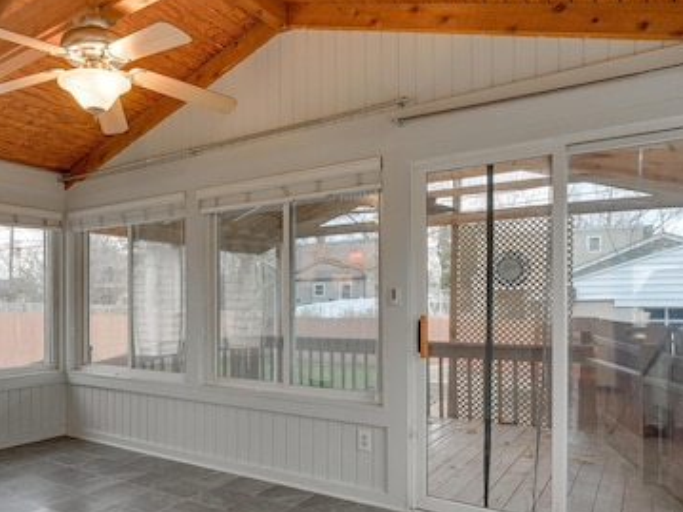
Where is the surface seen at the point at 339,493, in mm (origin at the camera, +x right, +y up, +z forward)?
(-30, -1666, 3832)

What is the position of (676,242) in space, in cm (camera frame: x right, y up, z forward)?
(166, 5, 322)

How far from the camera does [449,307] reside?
12.1 ft

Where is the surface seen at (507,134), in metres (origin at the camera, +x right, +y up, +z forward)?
(0.92, 0.70, 3.53)

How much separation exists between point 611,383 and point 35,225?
4943mm

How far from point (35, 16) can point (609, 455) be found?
3853mm

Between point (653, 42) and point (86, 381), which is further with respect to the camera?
point (86, 381)

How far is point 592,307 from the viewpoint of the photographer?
3.35 metres

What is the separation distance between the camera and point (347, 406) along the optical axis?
3855 mm

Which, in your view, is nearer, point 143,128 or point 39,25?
point 39,25

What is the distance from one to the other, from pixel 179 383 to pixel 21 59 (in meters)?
2.83

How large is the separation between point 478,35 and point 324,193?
1.34 m

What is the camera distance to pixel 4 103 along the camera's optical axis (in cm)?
415

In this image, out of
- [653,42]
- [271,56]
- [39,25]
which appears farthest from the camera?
[271,56]

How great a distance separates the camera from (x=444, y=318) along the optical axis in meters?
3.69

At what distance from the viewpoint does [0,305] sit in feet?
15.7

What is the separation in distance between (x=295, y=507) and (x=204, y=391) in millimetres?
1297

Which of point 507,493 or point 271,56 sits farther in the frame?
point 271,56

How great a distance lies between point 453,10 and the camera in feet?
11.5

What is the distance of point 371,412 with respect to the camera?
3.77 metres

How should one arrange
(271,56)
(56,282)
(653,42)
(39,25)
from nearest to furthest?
(39,25) → (653,42) → (271,56) → (56,282)

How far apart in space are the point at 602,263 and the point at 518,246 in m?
0.43

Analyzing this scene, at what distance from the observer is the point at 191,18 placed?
157 inches
